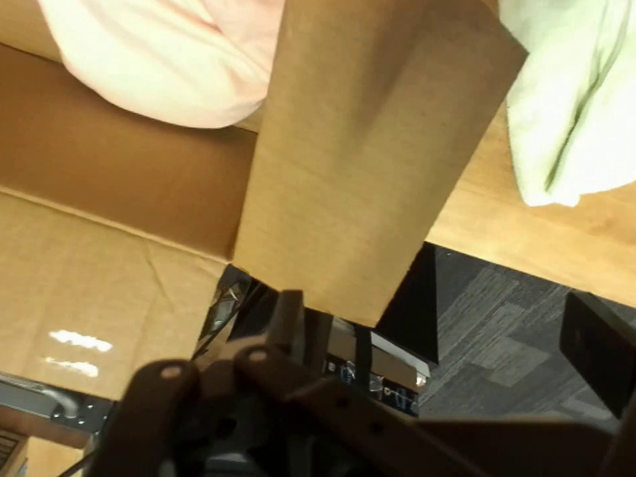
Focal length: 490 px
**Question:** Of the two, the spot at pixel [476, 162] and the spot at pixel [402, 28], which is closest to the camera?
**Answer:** the spot at pixel [402, 28]

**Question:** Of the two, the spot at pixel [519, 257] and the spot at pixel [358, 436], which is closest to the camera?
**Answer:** the spot at pixel [358, 436]

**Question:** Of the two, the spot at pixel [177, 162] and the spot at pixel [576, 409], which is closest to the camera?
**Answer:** the spot at pixel [177, 162]

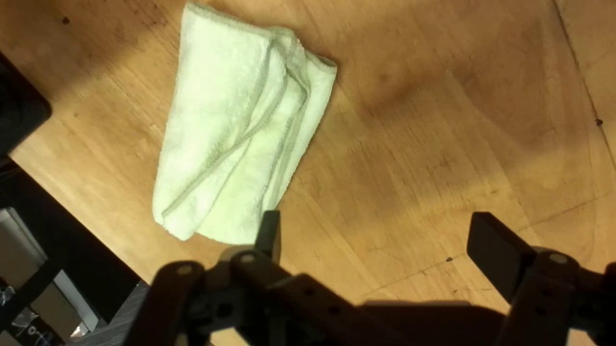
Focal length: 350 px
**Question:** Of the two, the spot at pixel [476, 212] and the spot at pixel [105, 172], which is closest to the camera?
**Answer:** the spot at pixel [476, 212]

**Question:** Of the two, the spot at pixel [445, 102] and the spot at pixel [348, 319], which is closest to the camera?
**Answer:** the spot at pixel [348, 319]

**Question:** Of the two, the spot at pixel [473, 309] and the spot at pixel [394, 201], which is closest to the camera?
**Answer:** the spot at pixel [473, 309]

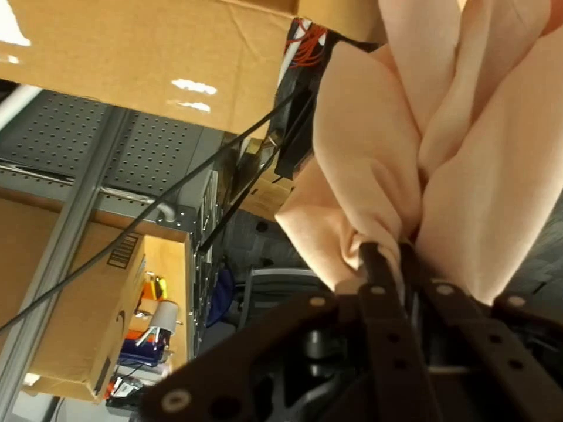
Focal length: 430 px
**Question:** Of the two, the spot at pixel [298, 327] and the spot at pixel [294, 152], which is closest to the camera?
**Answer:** the spot at pixel [298, 327]

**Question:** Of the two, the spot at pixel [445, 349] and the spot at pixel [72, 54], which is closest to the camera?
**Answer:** the spot at pixel [445, 349]

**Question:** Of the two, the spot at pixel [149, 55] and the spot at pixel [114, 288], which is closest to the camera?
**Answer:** the spot at pixel [149, 55]

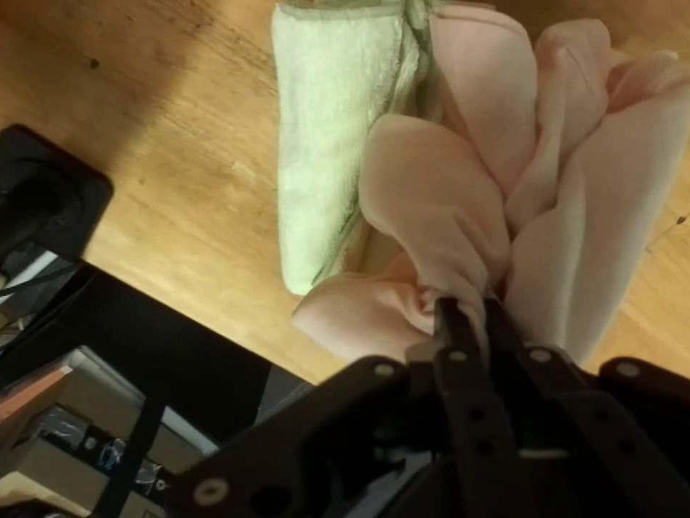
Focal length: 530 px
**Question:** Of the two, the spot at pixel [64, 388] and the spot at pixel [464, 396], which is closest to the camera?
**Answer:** the spot at pixel [464, 396]

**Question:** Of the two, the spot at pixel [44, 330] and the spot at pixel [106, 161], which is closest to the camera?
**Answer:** the spot at pixel [106, 161]

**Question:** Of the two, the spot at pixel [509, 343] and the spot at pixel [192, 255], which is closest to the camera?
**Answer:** the spot at pixel [509, 343]

